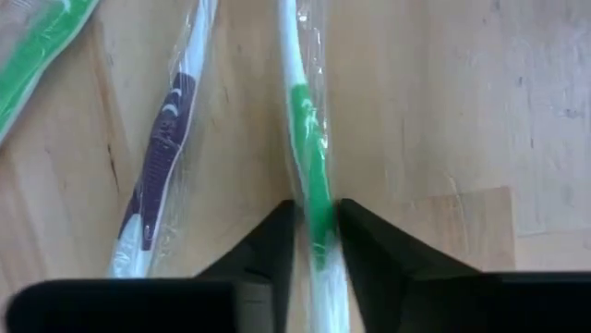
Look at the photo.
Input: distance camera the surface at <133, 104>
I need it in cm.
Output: Approx. 10.4cm
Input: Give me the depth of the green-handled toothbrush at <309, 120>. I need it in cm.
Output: Approx. 9.5cm
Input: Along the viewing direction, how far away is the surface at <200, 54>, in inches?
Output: Approx. 3.9in
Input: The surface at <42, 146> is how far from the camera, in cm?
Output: Approx. 10.8cm
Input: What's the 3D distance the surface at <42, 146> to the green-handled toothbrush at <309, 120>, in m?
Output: Approx. 0.098m
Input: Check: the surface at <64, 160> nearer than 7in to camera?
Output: Yep
